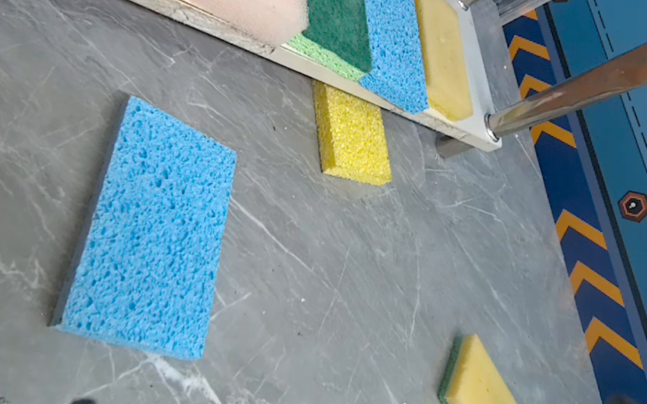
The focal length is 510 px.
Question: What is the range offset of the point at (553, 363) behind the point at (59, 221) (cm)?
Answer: 38.4

